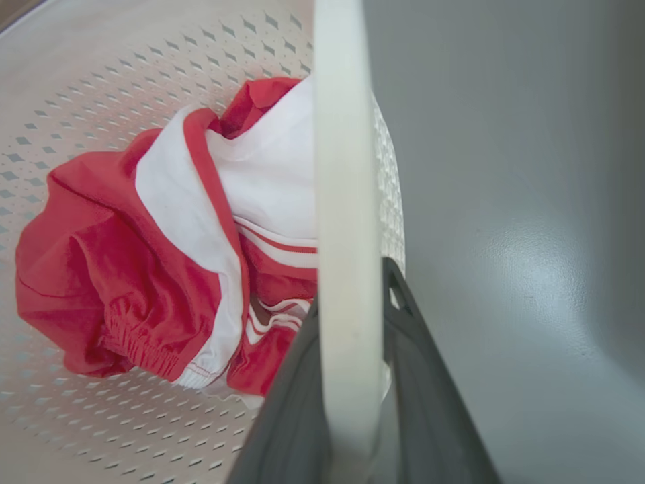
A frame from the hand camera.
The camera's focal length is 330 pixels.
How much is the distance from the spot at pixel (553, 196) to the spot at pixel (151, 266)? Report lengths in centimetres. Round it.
26 cm
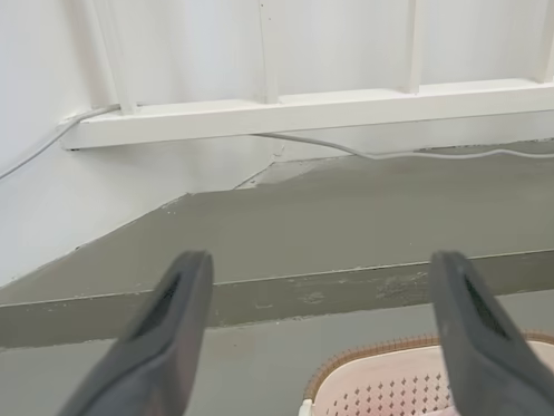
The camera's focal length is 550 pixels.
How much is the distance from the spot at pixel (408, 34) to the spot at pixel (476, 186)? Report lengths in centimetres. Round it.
31 cm
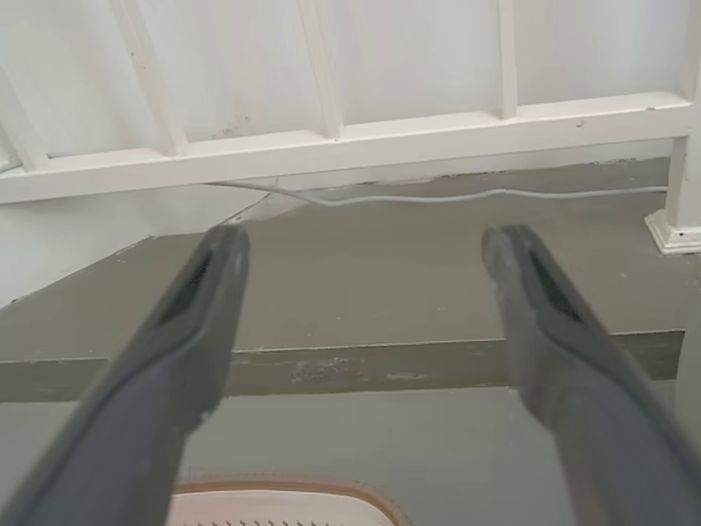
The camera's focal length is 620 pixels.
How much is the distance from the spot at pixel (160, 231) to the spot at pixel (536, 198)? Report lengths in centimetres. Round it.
58 cm
